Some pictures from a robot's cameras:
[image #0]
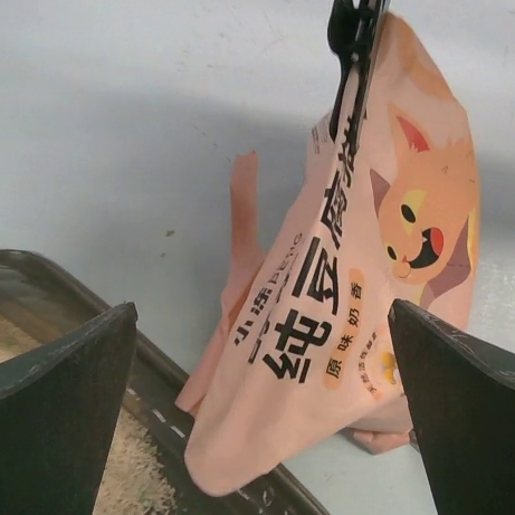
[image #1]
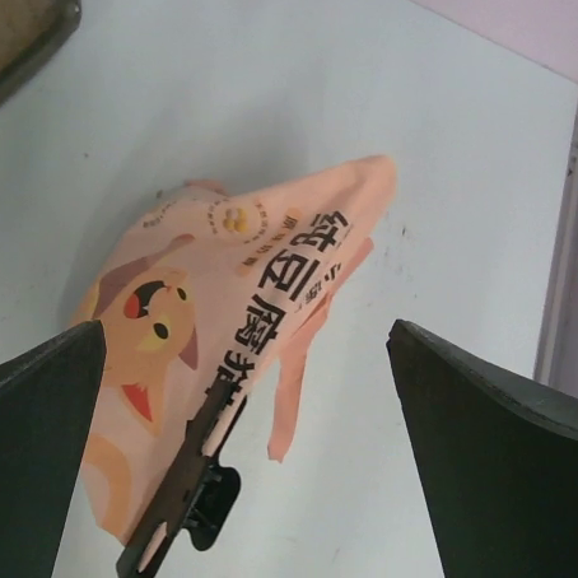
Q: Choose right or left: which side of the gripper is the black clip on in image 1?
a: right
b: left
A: b
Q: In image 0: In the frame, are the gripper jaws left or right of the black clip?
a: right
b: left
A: b
